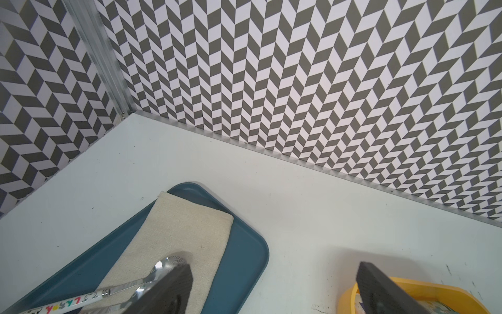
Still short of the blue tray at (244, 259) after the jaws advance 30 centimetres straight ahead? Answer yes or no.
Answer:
no
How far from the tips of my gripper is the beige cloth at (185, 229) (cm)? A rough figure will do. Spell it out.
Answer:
twenty-five centimetres
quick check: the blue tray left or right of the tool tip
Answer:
left
